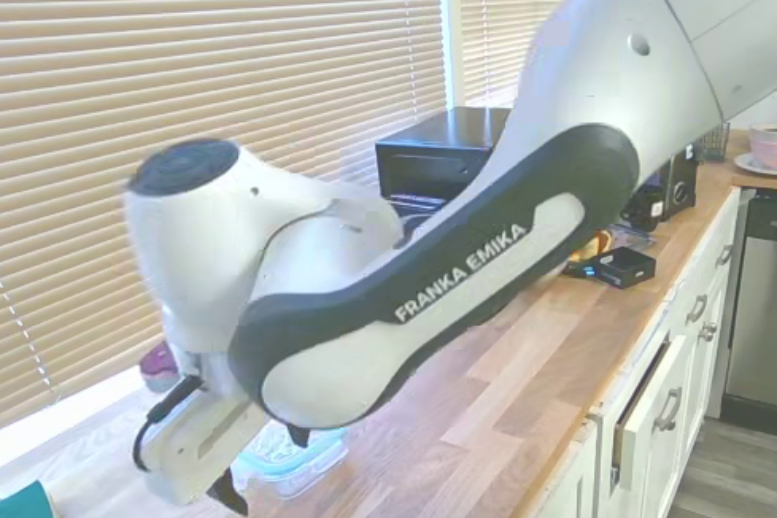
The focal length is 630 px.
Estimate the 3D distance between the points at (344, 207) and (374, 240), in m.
0.032
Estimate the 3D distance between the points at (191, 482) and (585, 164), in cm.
38.1
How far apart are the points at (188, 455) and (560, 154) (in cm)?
35.2
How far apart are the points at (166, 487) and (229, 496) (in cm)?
9.0
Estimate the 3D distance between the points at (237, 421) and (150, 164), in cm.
21.8
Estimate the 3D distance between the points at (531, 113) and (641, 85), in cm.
5.6
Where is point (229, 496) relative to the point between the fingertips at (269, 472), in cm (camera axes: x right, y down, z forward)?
-1.2, 0.1, -7.2
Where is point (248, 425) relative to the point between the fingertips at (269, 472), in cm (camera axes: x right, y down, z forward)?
1.3, -6.7, -9.8
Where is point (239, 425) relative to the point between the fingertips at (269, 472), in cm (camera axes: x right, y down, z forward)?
1.0, -6.9, -11.0
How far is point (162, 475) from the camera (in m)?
0.462
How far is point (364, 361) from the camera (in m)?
0.346
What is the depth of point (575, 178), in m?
0.308
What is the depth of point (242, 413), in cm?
51.3
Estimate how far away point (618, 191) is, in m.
0.319
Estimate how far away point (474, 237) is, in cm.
31.6
